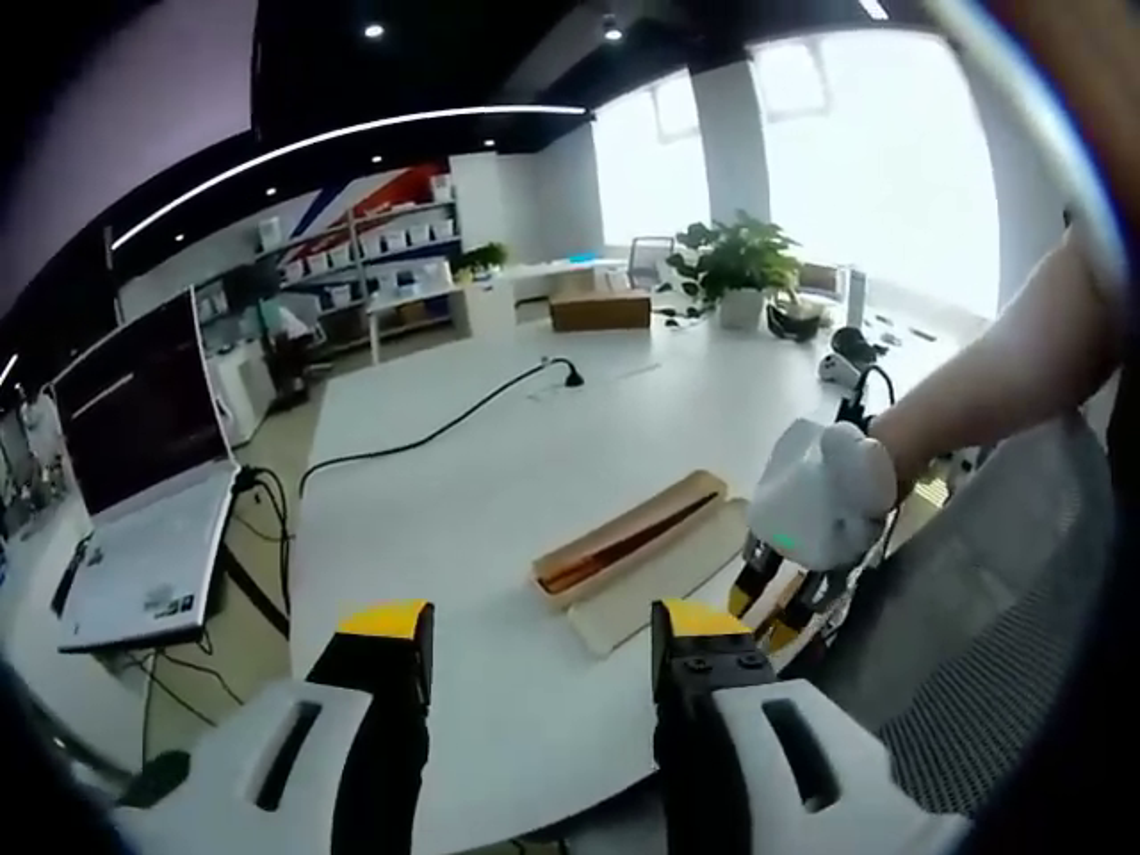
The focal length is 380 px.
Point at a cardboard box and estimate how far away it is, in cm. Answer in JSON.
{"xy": [583, 307], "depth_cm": 106.4}
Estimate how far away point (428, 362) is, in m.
1.014
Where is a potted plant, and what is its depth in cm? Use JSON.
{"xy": [738, 262], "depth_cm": 91.1}
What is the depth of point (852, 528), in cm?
13.5
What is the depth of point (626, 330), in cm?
106.2
